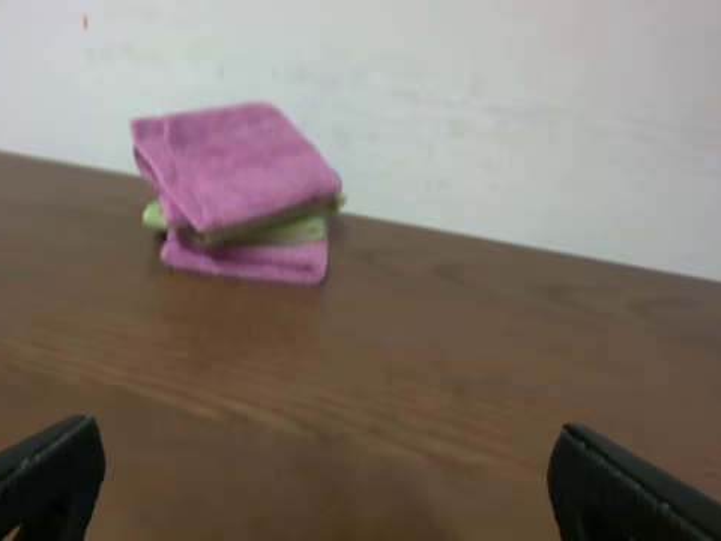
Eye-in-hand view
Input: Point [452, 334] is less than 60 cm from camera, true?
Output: Yes.
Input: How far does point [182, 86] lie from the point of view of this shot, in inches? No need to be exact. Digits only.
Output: 24
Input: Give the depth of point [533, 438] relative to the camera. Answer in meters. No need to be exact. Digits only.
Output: 0.34
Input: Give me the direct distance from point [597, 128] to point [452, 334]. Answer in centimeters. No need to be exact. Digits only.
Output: 33
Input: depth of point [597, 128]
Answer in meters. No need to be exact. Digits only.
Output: 0.58
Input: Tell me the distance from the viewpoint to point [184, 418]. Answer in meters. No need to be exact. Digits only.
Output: 0.30
